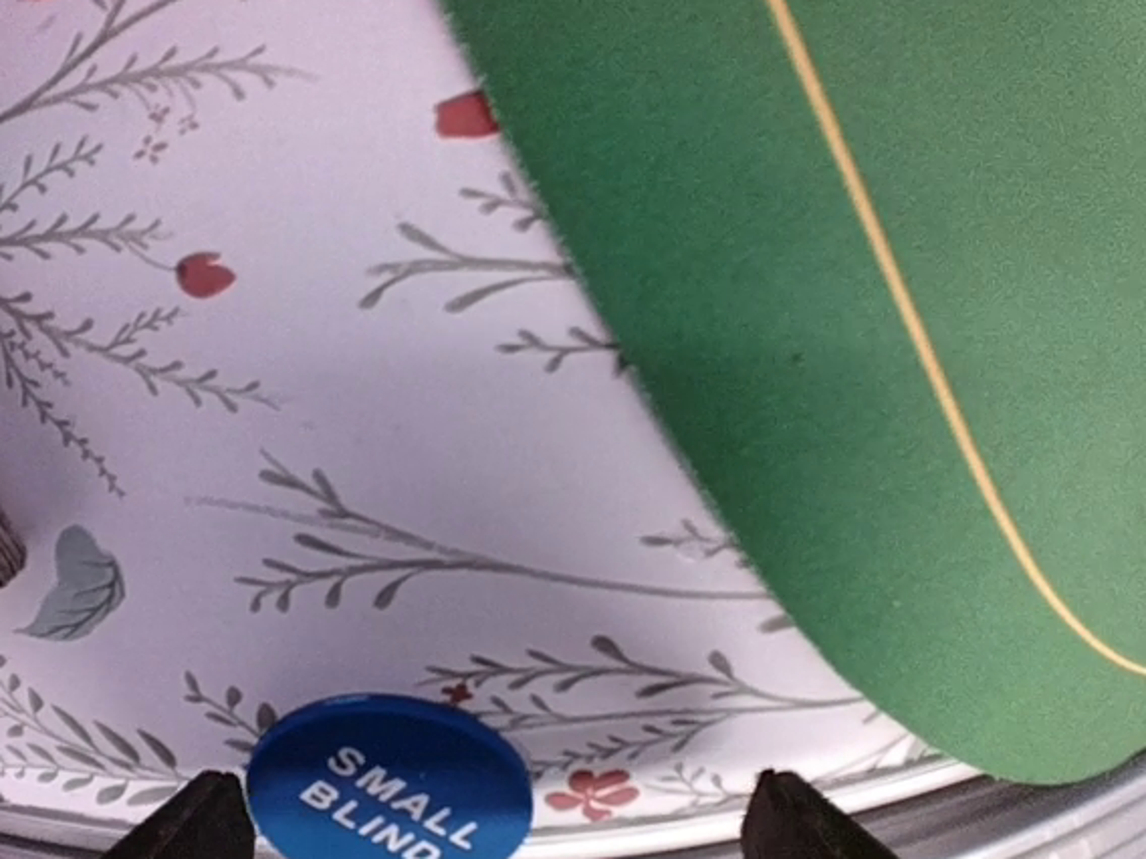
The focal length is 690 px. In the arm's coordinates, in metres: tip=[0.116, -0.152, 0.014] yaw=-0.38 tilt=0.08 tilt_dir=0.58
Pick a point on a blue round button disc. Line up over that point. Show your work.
Blue round button disc: pixel (390, 795)
Where the gripper would land: (494, 774)
Gap right in the picture ~ -0.017 m
Gap up in the picture ~ -0.004 m
Picture right, in the arm's axes = (cos(yaw), sin(yaw)) = (cos(-0.38), sin(-0.38)) = (0.929, -0.371)
Picture up, in the arm's axes = (-sin(yaw), cos(yaw)) = (0.371, 0.929)
Move = gap right * picture right + gap up * picture up = -0.017 * (0.929, -0.371) + (-0.004) * (0.371, 0.929) = (-0.017, 0.003) m
Target = tip + move = (0.116, -0.152) + (-0.017, 0.003) = (0.099, -0.149) m
Length of the move = sqrt((-0.017)**2 + 0.003**2) = 0.017 m
Lined up before the move (within 0.02 m)? 0.017 < 0.02, so yes
